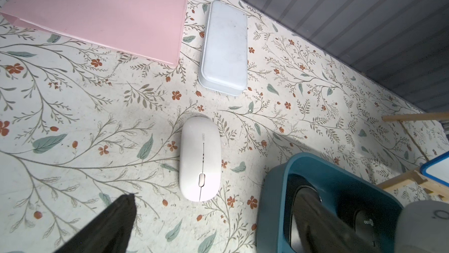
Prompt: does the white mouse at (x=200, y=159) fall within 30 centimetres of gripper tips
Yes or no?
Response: yes

